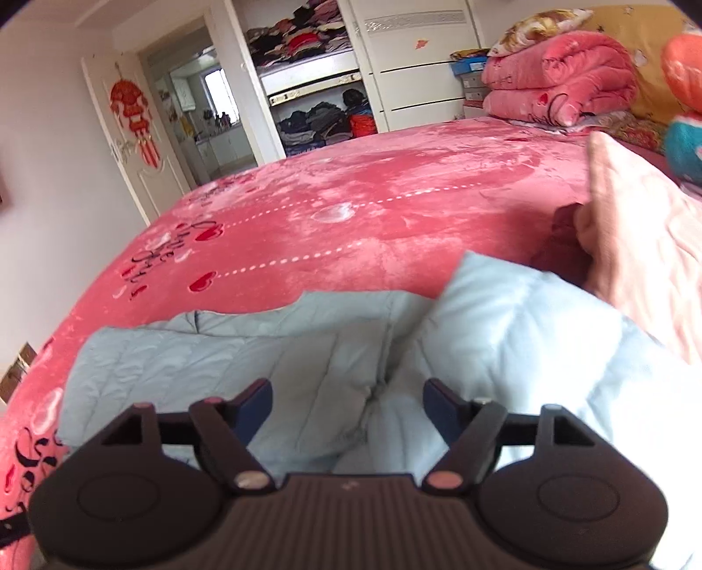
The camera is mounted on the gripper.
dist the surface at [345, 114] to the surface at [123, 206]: 1770 mm
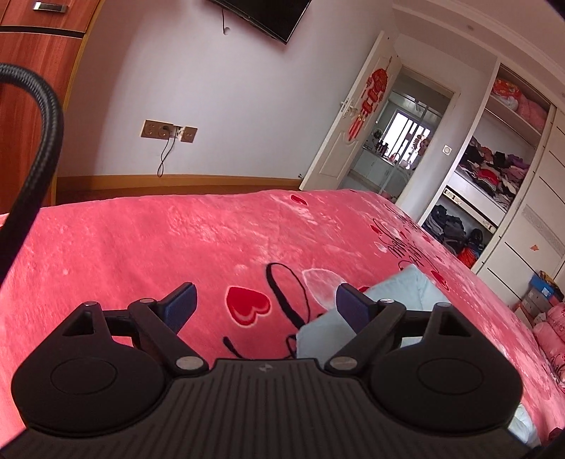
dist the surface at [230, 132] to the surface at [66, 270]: 1480 mm
